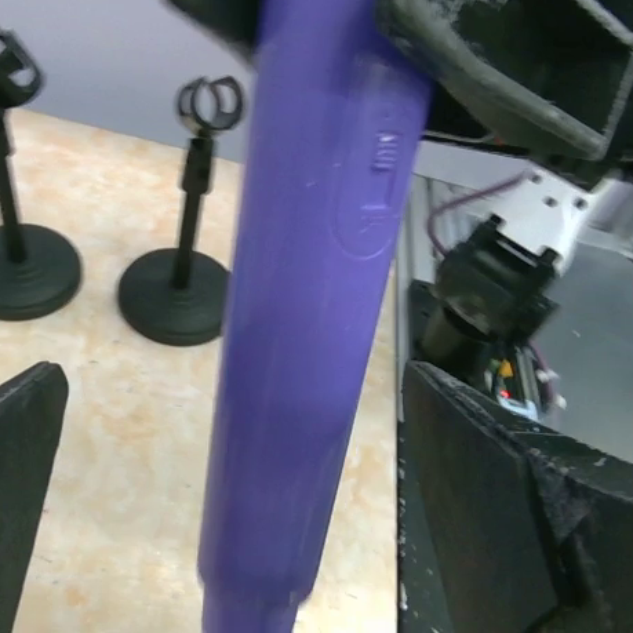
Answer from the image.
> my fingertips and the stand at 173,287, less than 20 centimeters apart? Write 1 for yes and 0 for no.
0
